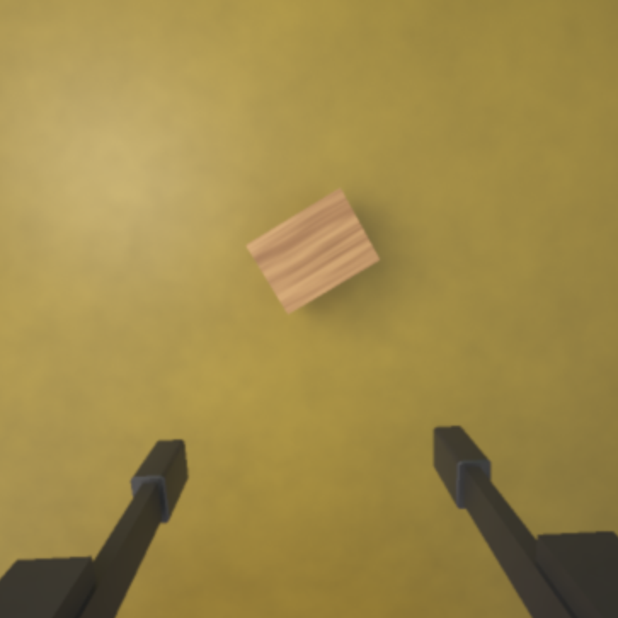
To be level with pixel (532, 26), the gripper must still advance 6.4 inches.
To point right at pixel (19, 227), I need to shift 6.9 inches left and 2.8 inches up.
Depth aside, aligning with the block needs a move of 0.2 inches right and 2.3 inches up.
